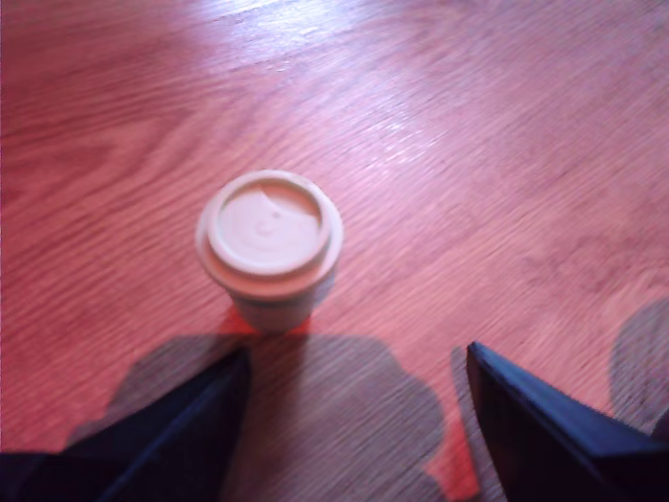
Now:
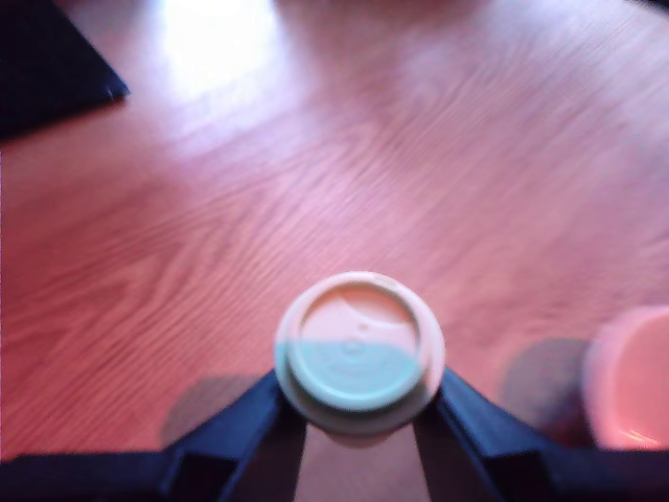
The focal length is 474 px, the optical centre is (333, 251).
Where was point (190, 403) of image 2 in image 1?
[169, 307]
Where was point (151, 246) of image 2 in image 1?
[150, 108]
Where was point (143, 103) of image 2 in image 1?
out of view
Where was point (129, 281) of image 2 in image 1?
[114, 146]
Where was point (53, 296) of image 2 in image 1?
[14, 150]
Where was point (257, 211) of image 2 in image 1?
[294, 87]
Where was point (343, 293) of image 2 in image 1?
moved
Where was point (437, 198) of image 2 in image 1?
[535, 100]
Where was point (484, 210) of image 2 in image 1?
[599, 123]
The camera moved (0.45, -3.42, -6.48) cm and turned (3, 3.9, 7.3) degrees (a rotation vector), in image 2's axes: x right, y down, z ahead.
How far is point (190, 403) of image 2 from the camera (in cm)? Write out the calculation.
Match in image 1: (169, 307)
Lens distortion: small
Corrected for the turn = (169, 307) rotated by (-3, -3.9, -7.3) degrees = (141, 357)
Parallax in x = 141 - 190 = -49 px
Pixels from centre = 141 - 333 = -192 px
Depth = (focal length * move right - pixels from centre * move ahead) / parallax = (474 * 0.45 - (-192) * (-6.48)) / (-49) = (213.3 - 1244.16) / (-49) = -1030.86 / (-49) = 21.0 cm
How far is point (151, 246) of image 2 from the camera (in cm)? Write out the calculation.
Match in image 1: (150, 108)
Lens distortion: small
Corrected for the turn = (150, 108) rotated by (-3, -3.9, -7.3) degrees = (99, 157)
Parallax in y = 157 - 246 = -89 px
Pixels from centre = 157 - 251 = -94 px
Depth = (focal length * move down - pixels from centre * move ahead) / parallax = (474 * (-3.42) - (-94) * (-6.48)) / (-89) = (-1621.08 - 609.12) / (-89) = -2230.2 / (-89) = 25.1 cm
